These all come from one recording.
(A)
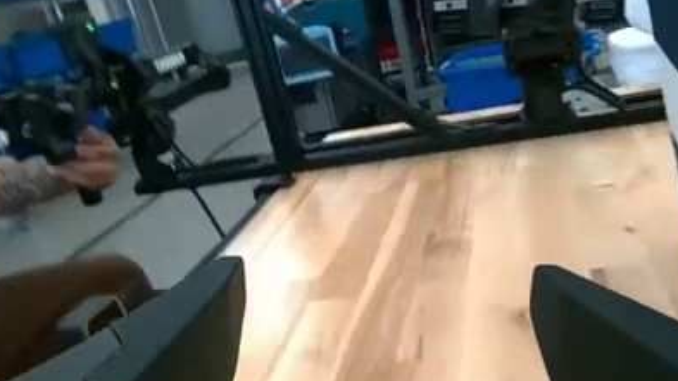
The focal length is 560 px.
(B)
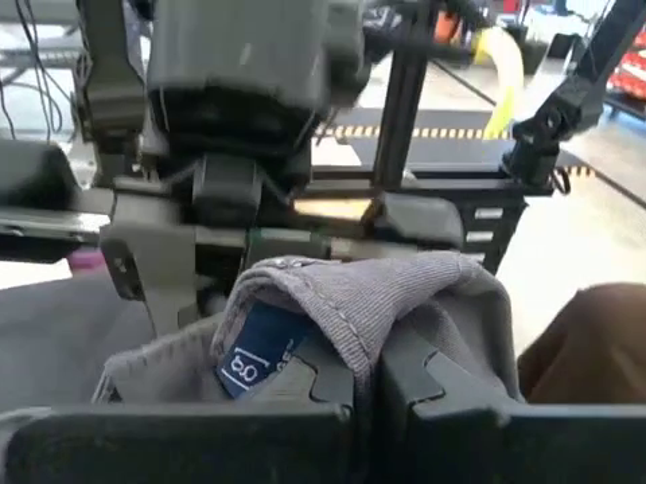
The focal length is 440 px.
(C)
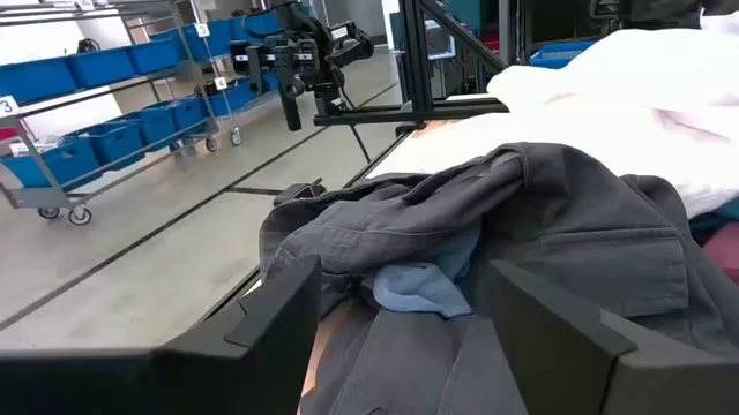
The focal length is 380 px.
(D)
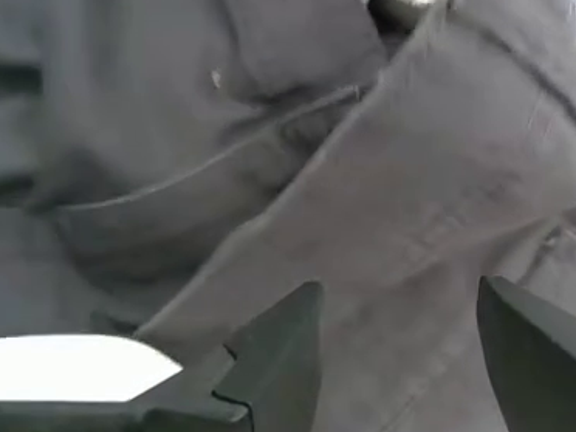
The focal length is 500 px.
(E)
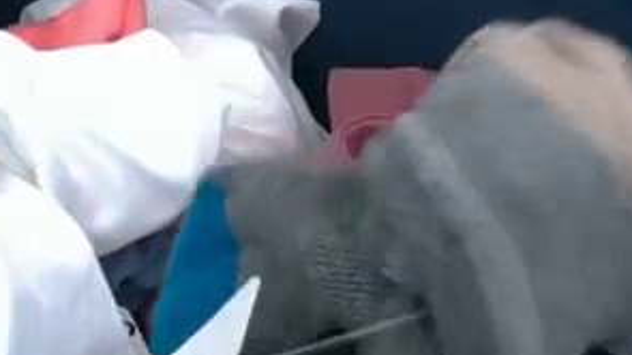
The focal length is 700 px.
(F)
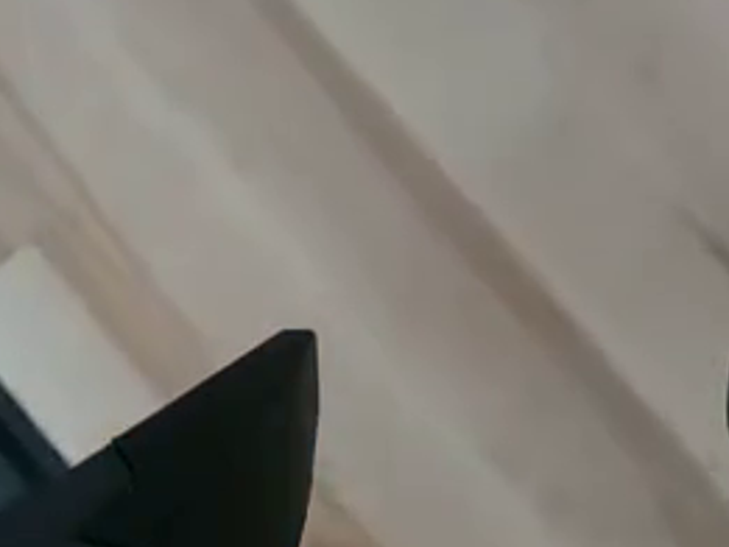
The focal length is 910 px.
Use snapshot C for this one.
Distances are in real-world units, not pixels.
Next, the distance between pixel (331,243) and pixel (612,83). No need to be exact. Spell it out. Three hundred sixteen millimetres
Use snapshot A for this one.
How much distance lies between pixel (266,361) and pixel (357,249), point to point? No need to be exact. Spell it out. One hundred seventy millimetres
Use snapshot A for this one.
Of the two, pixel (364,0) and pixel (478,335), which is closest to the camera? Pixel (478,335)
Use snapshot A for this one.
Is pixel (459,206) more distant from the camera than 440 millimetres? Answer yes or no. Yes
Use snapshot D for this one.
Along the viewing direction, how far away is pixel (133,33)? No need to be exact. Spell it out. One hundred eighty-five millimetres
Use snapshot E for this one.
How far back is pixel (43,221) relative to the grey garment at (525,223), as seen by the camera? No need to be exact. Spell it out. Seventy-six millimetres
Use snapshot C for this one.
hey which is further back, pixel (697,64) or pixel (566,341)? Pixel (697,64)
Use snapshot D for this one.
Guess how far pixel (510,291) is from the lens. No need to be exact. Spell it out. Eighty-nine millimetres
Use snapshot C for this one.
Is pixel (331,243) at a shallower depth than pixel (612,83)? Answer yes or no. Yes
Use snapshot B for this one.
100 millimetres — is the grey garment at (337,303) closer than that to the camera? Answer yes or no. Yes
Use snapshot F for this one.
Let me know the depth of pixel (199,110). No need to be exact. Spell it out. Two hundred fifty-five millimetres
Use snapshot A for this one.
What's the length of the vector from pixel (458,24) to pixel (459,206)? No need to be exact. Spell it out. One hundred eighty-six millimetres
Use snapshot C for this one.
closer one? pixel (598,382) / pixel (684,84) Pixel (598,382)
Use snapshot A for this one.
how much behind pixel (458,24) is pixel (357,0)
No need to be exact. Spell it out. Two thousand thirty-seven millimetres
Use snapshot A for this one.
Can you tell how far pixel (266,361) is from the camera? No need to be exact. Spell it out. Four hundred fourteen millimetres
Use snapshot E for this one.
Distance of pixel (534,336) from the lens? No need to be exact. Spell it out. Seventy-eight millimetres
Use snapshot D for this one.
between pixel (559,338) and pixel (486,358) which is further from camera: Pixel (486,358)
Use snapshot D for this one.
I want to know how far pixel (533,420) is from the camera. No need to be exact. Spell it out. Seventy-five millimetres
